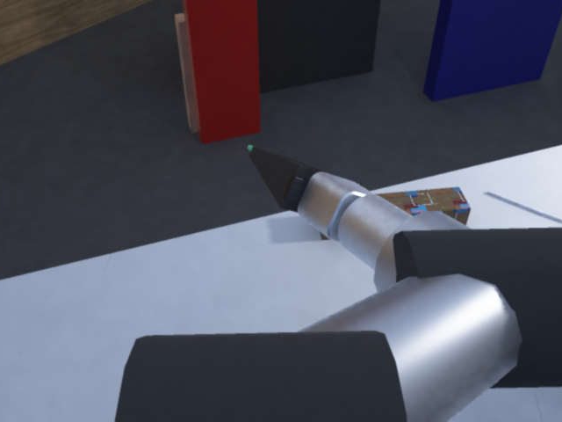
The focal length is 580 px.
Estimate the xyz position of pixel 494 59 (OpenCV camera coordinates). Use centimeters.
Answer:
(79.3, -56.2, 219.6)

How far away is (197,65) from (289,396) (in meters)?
1.71

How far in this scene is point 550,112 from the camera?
218.1 cm

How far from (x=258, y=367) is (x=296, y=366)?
16 mm

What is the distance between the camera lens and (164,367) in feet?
0.80

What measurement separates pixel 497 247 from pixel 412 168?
160.9cm

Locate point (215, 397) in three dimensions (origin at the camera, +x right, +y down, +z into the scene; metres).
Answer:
(-0.026, 0.075, 0.234)

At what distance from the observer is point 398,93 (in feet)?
7.48

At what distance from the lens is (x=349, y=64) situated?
2337 millimetres

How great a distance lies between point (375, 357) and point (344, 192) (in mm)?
251

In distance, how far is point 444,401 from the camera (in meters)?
0.30

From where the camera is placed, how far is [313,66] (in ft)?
7.50

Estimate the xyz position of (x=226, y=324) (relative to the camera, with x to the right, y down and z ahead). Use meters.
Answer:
(-0.065, 0.135, 0.694)

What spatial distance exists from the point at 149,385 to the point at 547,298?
9.42 inches

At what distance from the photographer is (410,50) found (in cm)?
253.4

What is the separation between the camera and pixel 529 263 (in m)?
0.36

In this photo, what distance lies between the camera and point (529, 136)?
2.07m
